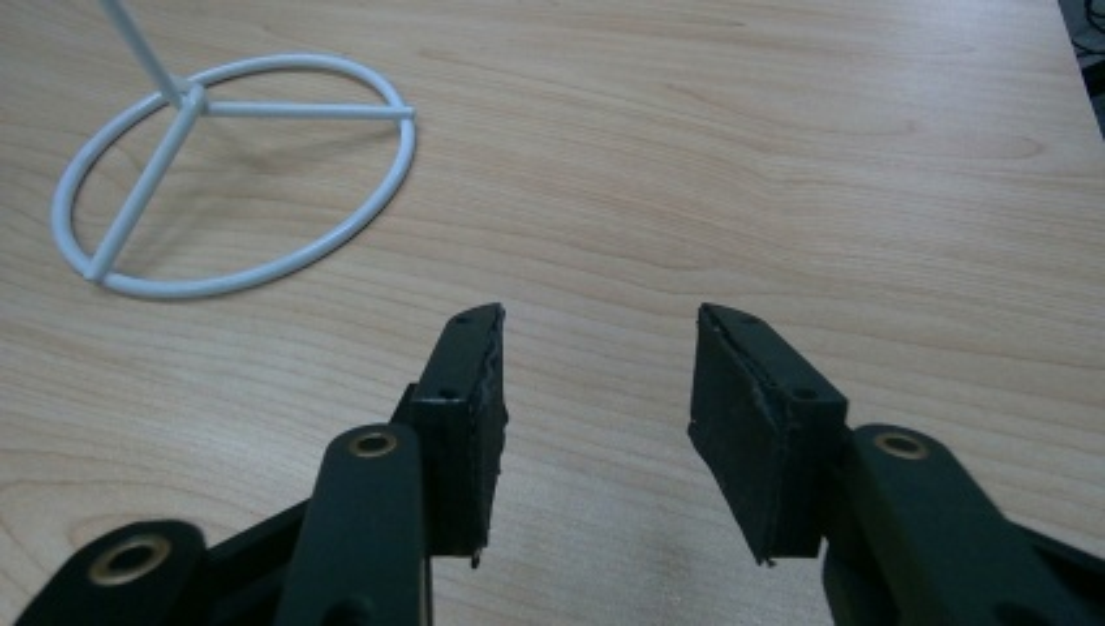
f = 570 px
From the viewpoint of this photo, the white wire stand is 7.8 inches away.
